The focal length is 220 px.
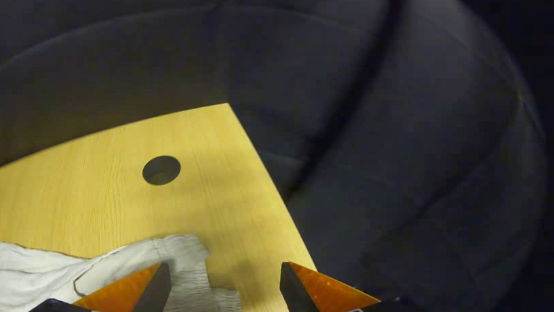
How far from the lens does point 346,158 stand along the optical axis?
494 mm

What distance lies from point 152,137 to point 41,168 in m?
0.283

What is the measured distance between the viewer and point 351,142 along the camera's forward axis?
1.556 feet

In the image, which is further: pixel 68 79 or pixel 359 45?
pixel 359 45

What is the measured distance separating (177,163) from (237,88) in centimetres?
19.5

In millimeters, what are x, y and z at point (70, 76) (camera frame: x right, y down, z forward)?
(-277, -146, 183)

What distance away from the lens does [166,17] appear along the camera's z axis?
7.86 inches

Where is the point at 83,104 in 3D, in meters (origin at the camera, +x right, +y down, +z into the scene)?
(-0.311, -0.113, 0.244)

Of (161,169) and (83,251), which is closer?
(83,251)

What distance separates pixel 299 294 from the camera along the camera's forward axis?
101 millimetres

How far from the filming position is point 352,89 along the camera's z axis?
431 mm

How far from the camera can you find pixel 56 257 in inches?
6.21

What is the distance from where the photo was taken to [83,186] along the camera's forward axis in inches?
10.76

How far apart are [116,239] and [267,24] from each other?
0.437m

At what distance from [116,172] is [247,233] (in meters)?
0.268

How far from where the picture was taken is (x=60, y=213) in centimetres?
22.0

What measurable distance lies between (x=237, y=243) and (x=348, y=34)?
0.455 meters

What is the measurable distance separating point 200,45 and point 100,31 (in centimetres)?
14.8

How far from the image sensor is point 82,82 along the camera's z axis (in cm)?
20.7

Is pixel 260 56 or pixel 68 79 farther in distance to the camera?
pixel 260 56

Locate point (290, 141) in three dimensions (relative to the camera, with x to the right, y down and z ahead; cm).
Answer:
(3.4, -4.0, 53.2)
